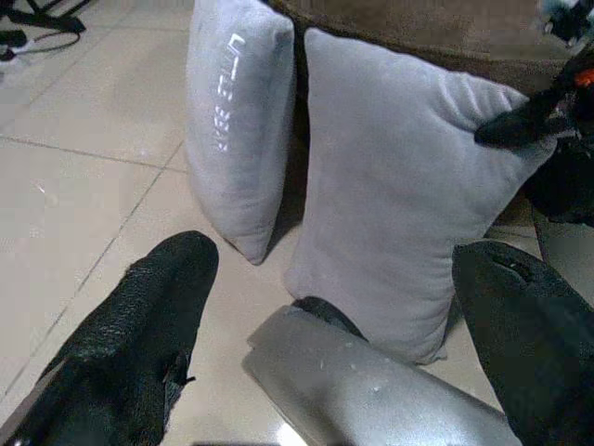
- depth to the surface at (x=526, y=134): 312 mm
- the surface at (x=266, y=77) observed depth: 463 mm
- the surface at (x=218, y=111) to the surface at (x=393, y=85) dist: 249 mm
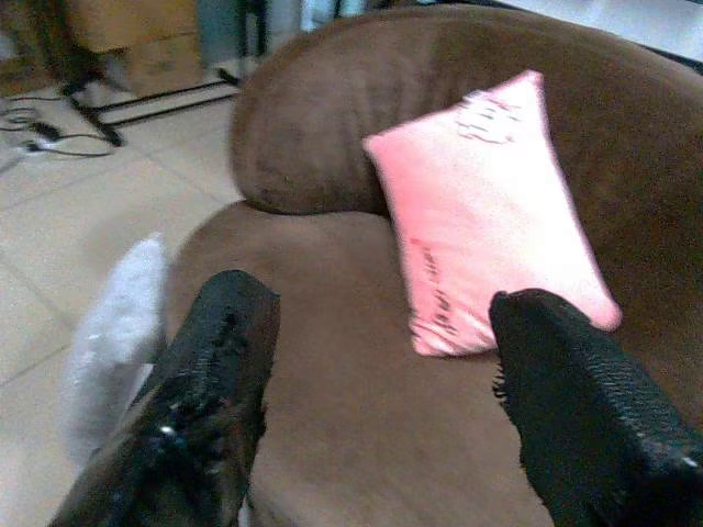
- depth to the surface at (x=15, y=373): 941 mm
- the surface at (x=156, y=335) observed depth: 654 mm
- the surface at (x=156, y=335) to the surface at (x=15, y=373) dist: 528 mm
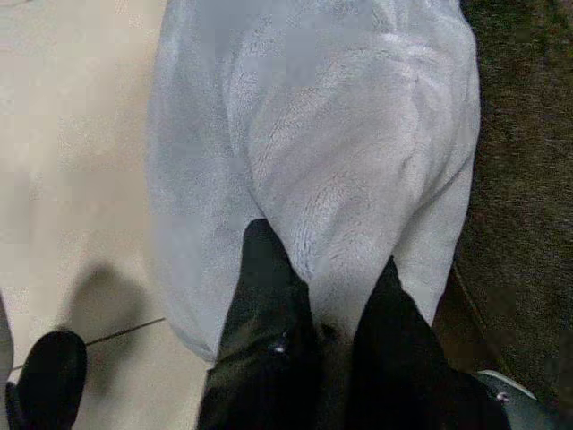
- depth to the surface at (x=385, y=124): 72 mm
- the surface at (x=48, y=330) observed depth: 516 mm
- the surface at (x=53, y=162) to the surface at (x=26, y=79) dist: 148 mm
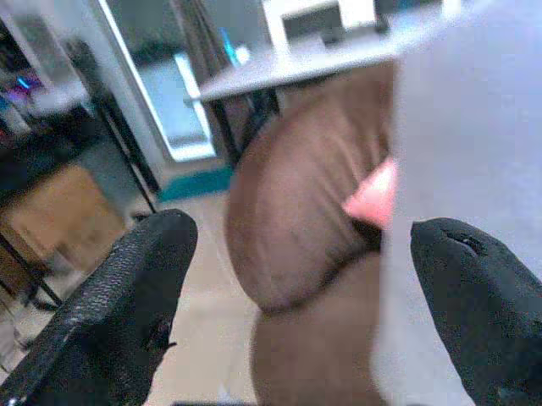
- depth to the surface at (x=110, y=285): 62 mm
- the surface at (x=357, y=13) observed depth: 1341 mm
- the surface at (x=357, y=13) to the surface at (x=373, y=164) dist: 921 mm
